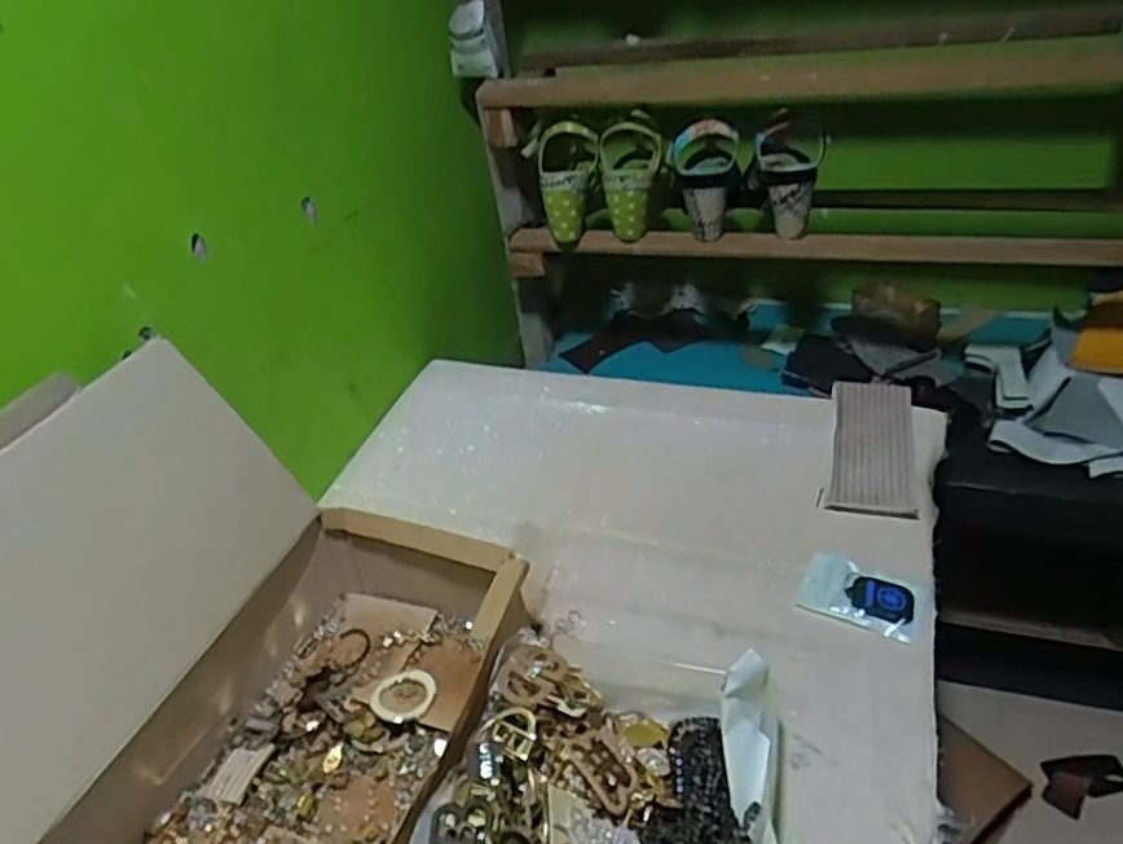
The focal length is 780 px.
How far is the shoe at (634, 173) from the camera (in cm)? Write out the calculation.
Opposite edges: (626, 120), (634, 242)
Physical size across the line of sight: about 15.5 cm
Size in the image = sqrt((634 - 626)^2 + (242 - 120)^2) = 122 px
Distance from the camera = focal length * physical size / size in the image = 780 * 15.5 / 122 = 99.1 cm
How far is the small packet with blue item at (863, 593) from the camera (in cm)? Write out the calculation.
Opposite edges: (804, 575), (914, 613)
Physical size across the line of sight: about 10.1 cm
Size in the image = sqrt((914 - 804)^2 + (613 - 575)^2) = 116 px
Distance from the camera = focal length * physical size / size in the image = 780 * 10.1 / 116 = 67.9 cm
